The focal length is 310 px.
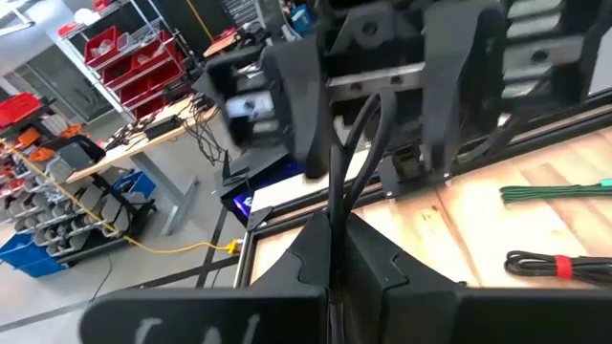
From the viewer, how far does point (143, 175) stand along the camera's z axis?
132.77 inches

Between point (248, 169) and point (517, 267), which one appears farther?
point (248, 169)

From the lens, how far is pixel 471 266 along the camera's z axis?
1.458 ft

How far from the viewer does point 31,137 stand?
219.8 cm

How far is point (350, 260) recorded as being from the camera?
87 millimetres

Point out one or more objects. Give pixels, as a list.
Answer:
- black cable (332,219)

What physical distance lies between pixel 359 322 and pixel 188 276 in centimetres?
230.6

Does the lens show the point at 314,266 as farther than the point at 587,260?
No

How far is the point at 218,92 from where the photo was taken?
17.0 cm

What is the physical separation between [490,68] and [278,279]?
12.4 centimetres

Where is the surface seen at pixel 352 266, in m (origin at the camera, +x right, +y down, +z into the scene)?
(0.012, 0.025, 0.085)

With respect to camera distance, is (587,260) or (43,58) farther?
(43,58)

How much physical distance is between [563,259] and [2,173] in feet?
10.85

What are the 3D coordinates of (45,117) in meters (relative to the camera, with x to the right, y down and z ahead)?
(-1.970, -0.435, 2.292)

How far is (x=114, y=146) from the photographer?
233.9 centimetres

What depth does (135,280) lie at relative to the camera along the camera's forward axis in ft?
7.78

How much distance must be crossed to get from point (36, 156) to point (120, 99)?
7.995 ft

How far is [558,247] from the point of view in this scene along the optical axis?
0.41m
